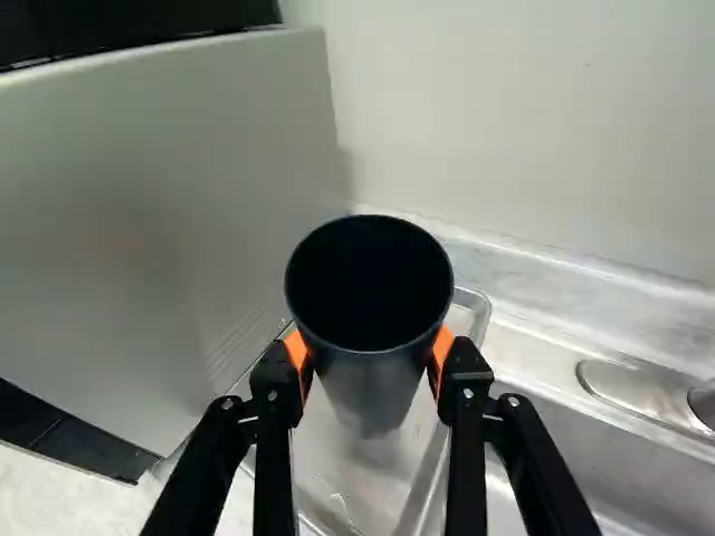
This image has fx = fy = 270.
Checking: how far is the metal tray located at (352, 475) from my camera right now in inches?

It's roughly 10.3 inches from the lens.

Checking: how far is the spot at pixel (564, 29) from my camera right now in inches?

It's roughly 9.0 inches from the lens.

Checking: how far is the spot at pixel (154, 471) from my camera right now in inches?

It's roughly 10.7 inches from the lens.

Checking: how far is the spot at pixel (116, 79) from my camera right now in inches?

It's roughly 5.7 inches from the lens.

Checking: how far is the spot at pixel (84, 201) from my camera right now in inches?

It's roughly 5.9 inches from the lens.

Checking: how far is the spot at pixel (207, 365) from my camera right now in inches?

It's roughly 10.4 inches from the lens.

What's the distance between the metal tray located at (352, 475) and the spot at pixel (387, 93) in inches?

Somewhere around 17.1 inches.

